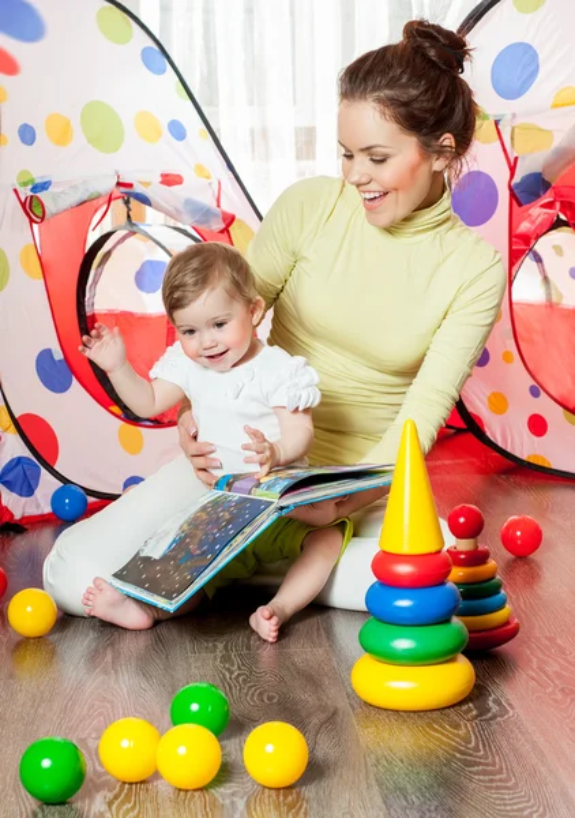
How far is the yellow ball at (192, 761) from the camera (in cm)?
105.7
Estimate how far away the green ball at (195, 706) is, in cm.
116.6
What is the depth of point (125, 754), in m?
1.081
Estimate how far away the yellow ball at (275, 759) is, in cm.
106.2
